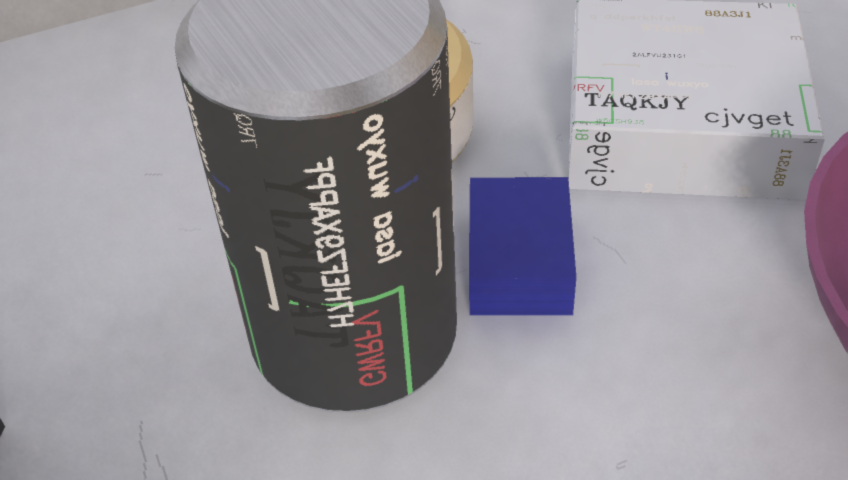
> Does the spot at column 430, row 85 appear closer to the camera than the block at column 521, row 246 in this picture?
Yes.
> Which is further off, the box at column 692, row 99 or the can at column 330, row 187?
Farther: the box
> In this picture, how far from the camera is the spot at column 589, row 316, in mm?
I'd say 348 mm.
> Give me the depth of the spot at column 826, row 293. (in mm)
287 mm from the camera.
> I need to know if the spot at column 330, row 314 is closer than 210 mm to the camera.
No.
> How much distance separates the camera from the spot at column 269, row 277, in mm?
The camera is 284 mm from the spot at column 269, row 277.
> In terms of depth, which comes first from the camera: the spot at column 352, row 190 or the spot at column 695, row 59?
the spot at column 352, row 190
